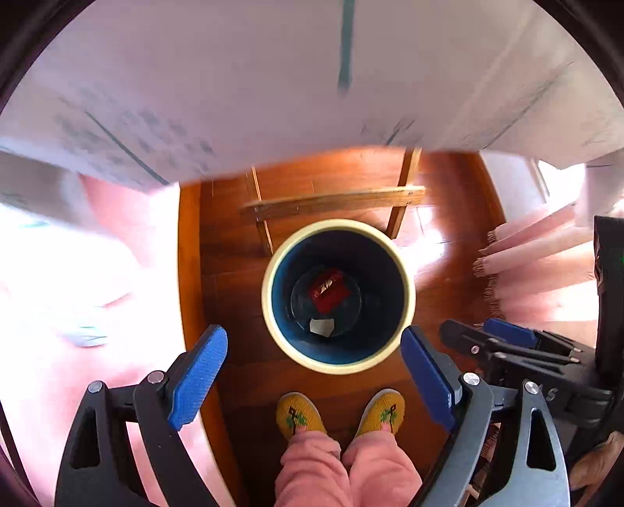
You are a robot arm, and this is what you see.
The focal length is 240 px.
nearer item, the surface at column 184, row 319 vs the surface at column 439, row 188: surface at column 184, row 319
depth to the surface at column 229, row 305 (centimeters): 57.5
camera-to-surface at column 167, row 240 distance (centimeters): 29.7
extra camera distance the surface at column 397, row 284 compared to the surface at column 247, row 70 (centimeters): 31.9
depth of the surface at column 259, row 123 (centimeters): 9.1
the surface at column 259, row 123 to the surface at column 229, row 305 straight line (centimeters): 54.3
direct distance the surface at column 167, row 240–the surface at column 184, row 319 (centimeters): 12.7
